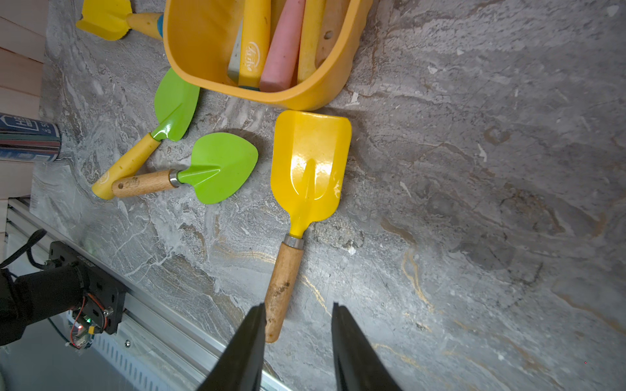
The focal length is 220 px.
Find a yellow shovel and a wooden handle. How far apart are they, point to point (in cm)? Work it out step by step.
Yellow shovel: at (311, 137), depth ≈ 18.9 cm
Wooden handle: at (290, 255), depth ≈ 19.3 cm
Offset across the image ≈ 9.8 cm
Depth offset = 19.3 - 18.9 = 0.4 cm
Straight-line distance = √(offset across the image² + depth offset²) = √(9.8² + 0.4²) = 9.8 cm
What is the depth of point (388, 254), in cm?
18.1
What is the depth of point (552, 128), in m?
0.144
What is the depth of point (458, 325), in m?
0.163
